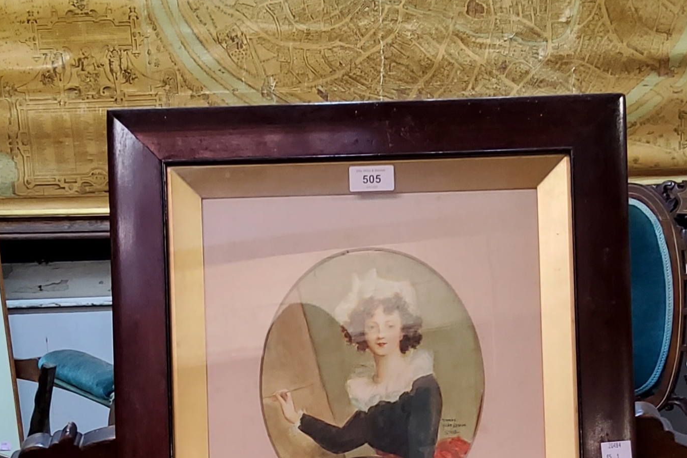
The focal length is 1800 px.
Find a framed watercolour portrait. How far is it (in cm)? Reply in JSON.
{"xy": [368, 289], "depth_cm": 125.0}
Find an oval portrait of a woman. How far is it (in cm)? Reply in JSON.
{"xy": [371, 370], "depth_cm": 124.7}
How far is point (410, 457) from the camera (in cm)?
124.8
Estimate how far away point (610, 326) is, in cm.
123.0
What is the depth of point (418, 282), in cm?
125.0
